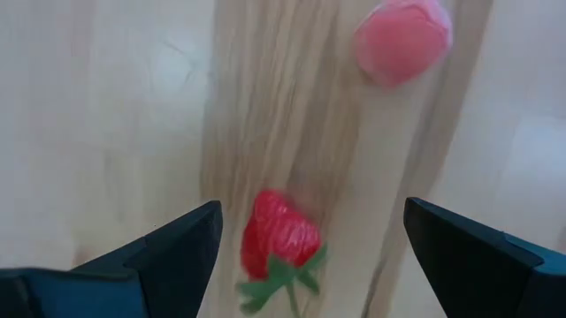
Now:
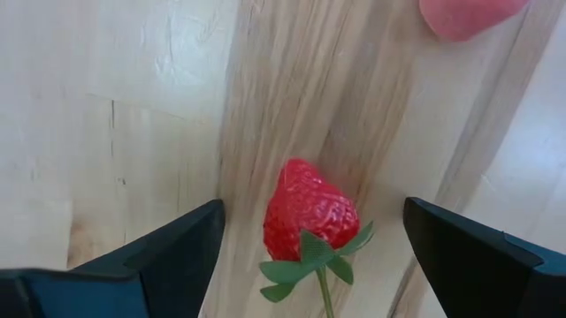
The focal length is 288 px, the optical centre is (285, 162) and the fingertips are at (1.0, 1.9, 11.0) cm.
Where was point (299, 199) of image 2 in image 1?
[267, 227]
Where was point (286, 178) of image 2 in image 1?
[256, 210]
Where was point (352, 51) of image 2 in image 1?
[307, 96]
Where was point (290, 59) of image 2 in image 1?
[256, 106]
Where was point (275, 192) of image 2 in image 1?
[248, 222]
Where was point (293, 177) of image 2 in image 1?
[262, 209]
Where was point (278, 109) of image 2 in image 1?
[248, 149]
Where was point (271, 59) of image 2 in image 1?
[239, 108]
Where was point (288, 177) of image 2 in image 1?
[258, 209]
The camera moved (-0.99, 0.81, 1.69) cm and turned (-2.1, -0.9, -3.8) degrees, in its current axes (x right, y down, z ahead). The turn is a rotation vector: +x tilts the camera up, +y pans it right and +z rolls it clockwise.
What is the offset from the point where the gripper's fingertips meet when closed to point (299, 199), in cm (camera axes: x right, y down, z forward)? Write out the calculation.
Match in image 1: (267, 227)
Lens distortion: small
Corrected for the turn = (267, 227) rotated by (2.1, 0.9, 3.8) degrees = (268, 215)
Shift in x = 268 - 299 = -31 px
Pixels from centre = 268 - 285 = -17 px
Depth = (focal length * move right - pixels from centre * move ahead) / shift = (288 * (-0.99) - (-17) * 1.69) / (-31) = (-285.12 - (-28.73)) / (-31) = -256.39 / (-31) = 8.3 cm
Right of the camera = (x - centre x) * depth / focal length = (299 - 285) * 8.3 / 288 = 0.4 cm
Down from the camera = (y - centre y) * depth / focal length = (199 - 162) * 8.3 / 288 = 1.1 cm
Offset = (right, down, depth) - fingertips = (0.4, 1.1, 8.3) - (1.0, 1.9, 11.0) = (-0.6, -0.8, -2.7) cm
Between the fingers? maybe
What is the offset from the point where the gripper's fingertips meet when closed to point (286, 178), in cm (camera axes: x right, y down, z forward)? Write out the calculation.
Match in image 1: (256, 210)
Lens distortion: small
Corrected for the turn = (256, 210) rotated by (2.1, 0.9, 3.8) degrees = (258, 197)
Shift in x = 258 - 286 = -28 px
Pixels from centre = 258 - 285 = -27 px
Depth = (focal length * move right - pixels from centre * move ahead) / shift = (288 * (-0.99) - (-27) * 1.69) / (-28) = (-285.12 - (-45.63)) / (-28) = -239.49 / (-28) = 8.6 cm
Right of the camera = (x - centre x) * depth / focal length = (286 - 285) * 8.6 / 288 = 0.0 cm
Down from the camera = (y - centre y) * depth / focal length = (178 - 162) * 8.6 / 288 = 0.5 cm
Offset = (right, down, depth) - fingertips = (0.0, 0.5, 8.6) - (1.0, 1.9, 11.0) = (-1.0, -1.4, -2.4) cm
Between the fingers? no
